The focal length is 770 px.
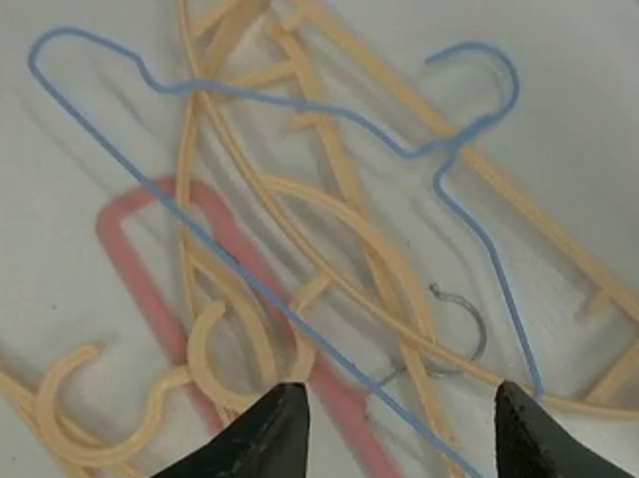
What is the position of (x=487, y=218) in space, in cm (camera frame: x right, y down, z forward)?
(9.8, -1.2, 44.5)

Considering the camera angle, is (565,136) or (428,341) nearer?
(428,341)

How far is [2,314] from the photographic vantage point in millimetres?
442

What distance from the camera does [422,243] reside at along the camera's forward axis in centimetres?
44.2

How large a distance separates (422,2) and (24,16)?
24.4 centimetres

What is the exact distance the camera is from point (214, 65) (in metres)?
0.475

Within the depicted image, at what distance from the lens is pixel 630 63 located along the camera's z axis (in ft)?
1.541

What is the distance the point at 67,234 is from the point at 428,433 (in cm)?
23.4

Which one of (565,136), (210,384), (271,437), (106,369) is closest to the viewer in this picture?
(271,437)

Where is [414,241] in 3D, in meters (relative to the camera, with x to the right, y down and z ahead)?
(0.055, 0.002, 0.443)

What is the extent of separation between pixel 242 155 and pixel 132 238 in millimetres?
78

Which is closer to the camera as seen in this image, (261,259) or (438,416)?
(438,416)

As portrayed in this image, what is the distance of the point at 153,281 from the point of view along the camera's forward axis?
44.1 centimetres

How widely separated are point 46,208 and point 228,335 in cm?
13.1

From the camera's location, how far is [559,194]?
44.7cm

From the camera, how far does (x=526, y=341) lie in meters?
0.421

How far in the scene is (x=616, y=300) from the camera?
424mm

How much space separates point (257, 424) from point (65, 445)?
0.317m

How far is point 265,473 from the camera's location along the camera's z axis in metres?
0.105

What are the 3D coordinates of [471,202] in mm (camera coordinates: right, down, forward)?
(90, -21, 448)

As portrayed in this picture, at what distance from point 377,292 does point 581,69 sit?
0.626 ft

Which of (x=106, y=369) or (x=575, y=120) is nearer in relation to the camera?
(x=106, y=369)

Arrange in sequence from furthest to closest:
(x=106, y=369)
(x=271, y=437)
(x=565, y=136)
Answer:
(x=565, y=136) → (x=106, y=369) → (x=271, y=437)
